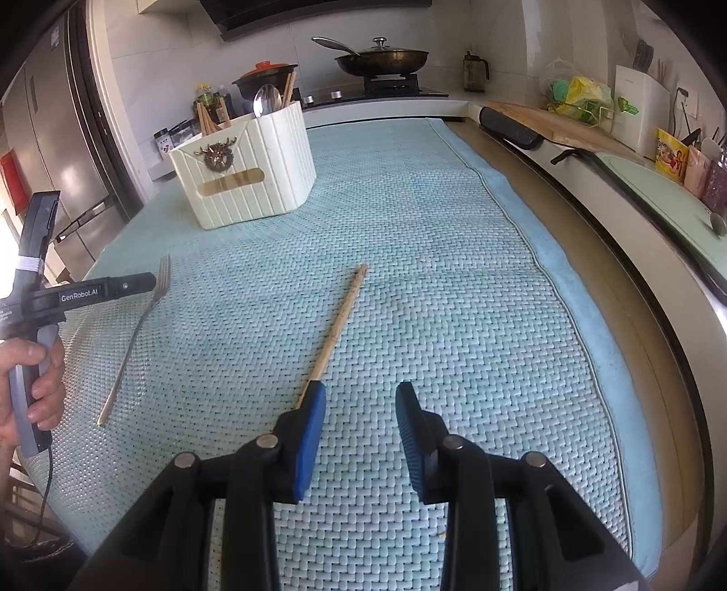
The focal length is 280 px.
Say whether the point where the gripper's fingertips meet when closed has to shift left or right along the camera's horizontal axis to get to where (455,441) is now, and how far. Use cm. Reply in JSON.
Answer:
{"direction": "right", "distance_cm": 3.1}

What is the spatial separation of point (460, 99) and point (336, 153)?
1.477 ft

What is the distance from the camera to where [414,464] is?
0.257ft

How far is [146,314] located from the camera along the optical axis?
23.5cm

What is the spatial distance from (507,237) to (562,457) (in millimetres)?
198

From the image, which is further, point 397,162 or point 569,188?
point 397,162

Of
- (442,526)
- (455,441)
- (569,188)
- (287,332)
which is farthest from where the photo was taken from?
(569,188)

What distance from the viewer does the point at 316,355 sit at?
0.585 ft

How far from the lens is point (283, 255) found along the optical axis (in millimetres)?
249

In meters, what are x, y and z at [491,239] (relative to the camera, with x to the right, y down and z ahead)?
(0.122, -0.069, 0.231)

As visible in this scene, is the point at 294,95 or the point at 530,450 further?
the point at 294,95

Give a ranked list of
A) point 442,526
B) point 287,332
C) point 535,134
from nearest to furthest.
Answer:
point 442,526 < point 287,332 < point 535,134

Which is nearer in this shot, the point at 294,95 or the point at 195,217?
the point at 195,217

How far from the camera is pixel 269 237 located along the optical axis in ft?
0.897

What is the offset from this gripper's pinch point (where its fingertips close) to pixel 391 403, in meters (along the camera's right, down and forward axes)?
(0.017, 0.013, 0.021)

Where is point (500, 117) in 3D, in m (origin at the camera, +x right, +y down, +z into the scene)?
(0.271, -0.378, 0.385)

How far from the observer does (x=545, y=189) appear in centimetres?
29.6

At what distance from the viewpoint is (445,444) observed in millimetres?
79

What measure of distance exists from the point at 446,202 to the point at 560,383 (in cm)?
22.6

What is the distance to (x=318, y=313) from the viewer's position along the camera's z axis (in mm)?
201

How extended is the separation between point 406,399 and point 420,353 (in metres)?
0.064

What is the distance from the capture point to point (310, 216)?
0.293m

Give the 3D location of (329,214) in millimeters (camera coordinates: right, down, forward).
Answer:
(-32, -108, 288)

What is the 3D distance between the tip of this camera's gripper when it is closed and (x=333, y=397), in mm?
34

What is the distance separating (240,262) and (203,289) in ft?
0.150

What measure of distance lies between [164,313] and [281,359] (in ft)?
0.510

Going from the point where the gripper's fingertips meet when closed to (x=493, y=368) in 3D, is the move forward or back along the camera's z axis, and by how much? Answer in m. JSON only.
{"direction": "forward", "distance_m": 0.024}
